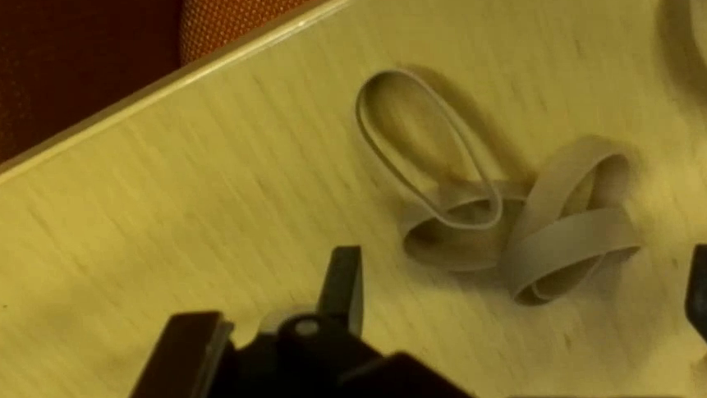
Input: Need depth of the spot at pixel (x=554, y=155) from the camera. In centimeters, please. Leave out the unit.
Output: 17.9
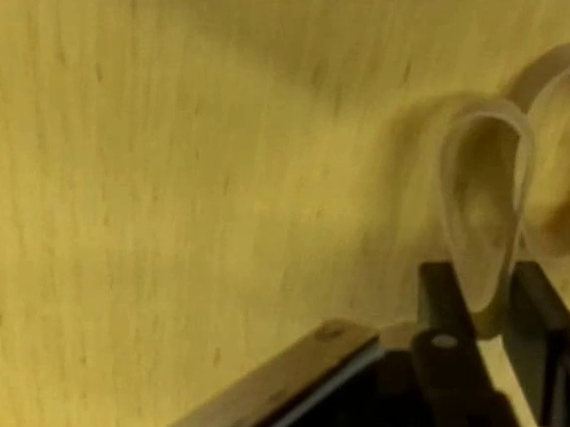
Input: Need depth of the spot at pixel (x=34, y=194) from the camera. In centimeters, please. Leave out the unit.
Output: 19.6
